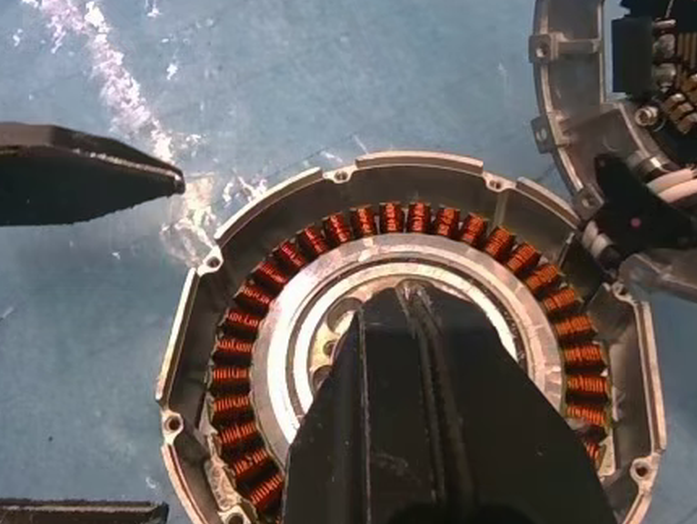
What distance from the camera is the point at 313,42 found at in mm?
208

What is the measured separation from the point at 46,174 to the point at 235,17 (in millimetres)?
105

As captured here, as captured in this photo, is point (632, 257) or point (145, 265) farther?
point (145, 265)

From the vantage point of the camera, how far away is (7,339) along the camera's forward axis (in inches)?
6.36

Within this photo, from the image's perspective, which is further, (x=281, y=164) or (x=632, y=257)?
(x=281, y=164)

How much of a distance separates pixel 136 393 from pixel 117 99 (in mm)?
99

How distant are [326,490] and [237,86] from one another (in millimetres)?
163

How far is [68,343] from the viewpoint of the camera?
0.527 ft

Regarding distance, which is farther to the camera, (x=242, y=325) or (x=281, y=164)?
(x=281, y=164)

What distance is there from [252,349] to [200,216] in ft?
0.20

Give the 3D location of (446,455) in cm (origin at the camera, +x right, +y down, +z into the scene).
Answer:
(0.9, 1.9, 6.2)

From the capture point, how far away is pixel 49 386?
0.15m

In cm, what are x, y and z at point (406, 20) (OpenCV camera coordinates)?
(1.9, -8.0, 21.0)

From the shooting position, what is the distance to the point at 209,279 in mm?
134

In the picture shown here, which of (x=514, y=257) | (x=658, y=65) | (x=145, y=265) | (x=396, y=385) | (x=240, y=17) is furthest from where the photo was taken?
(x=240, y=17)

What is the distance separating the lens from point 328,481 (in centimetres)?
6.3

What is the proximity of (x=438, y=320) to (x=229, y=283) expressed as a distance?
2.69 inches

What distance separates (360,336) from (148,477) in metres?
0.09

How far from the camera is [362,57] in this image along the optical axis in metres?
0.20

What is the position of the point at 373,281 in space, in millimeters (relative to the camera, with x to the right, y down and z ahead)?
(5, 4, 132)

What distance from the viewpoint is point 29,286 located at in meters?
0.17

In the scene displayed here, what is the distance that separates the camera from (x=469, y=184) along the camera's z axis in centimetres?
14.2

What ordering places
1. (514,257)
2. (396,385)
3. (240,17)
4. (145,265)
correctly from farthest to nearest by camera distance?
(240,17) > (145,265) > (514,257) > (396,385)
